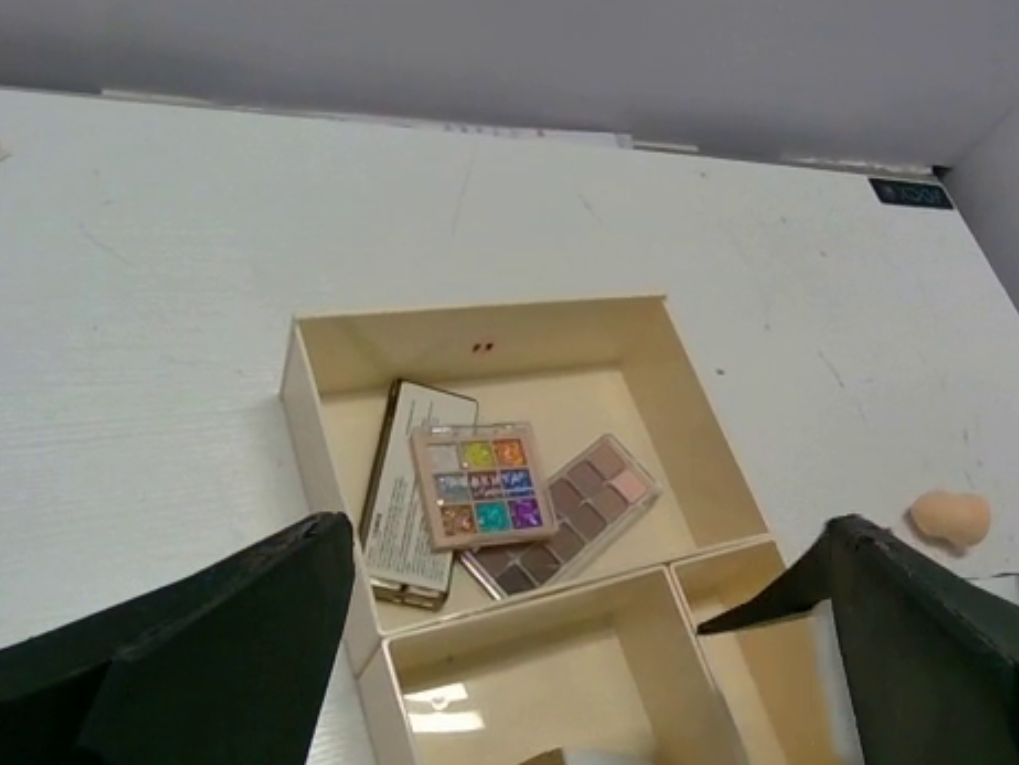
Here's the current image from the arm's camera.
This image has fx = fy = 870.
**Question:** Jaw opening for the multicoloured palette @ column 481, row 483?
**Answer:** Side to side, the width of the multicoloured palette @ column 481, row 483 is about 7.0 cm.

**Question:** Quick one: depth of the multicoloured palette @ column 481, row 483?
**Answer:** In this image, the depth of the multicoloured palette @ column 481, row 483 is roughly 47.9 cm.

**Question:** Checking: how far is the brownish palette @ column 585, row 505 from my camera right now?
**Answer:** Looking through the camera, the brownish palette @ column 585, row 505 is about 51.6 cm away.

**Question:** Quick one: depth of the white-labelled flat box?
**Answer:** In camera coordinates, the white-labelled flat box has a depth of 46.3 cm.

